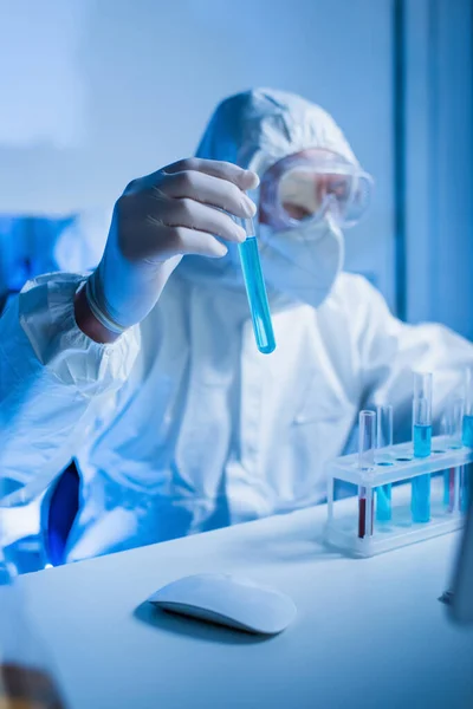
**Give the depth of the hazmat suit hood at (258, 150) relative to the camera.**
117.6 cm.

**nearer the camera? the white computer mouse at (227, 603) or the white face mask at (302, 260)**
The white computer mouse.

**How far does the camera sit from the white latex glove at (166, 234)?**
91.8 cm.

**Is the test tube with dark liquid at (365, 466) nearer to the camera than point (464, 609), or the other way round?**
Point (464, 609).

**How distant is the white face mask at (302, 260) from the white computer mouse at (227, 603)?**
53.4 cm.

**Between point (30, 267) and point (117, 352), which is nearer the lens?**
Point (117, 352).

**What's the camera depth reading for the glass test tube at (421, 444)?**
98.4 cm.

